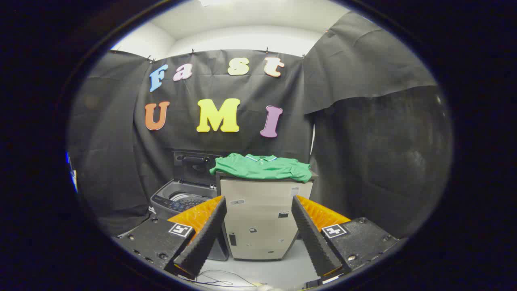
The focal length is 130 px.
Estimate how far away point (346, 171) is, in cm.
60.6
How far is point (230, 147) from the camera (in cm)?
103.6
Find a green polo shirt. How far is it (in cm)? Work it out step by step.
Position in the image: (250, 167)
Edges: (215, 164), (309, 170)
Size in the image = sqrt((309 - 215)^2 + (170 - 164)^2) = 94 px
True size ≈ 37.2 cm
Distance from the camera = focal length * true size / size in the image = 130 * 37.2 / 94 = 51.4 cm
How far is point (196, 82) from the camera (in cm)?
90.3
